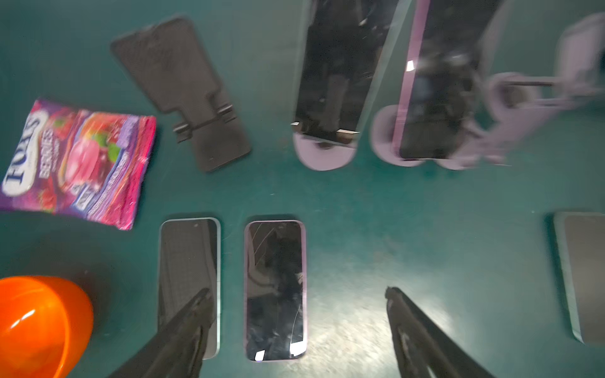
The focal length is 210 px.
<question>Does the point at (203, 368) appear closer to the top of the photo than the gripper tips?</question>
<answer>No.</answer>
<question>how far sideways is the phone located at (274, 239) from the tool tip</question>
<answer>Left: 1.1 in.</answer>
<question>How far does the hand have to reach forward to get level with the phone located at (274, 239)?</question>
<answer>5.7 in.</answer>
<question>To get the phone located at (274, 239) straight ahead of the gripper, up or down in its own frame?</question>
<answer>Down.</answer>
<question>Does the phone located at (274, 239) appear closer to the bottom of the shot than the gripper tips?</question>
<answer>No.</answer>
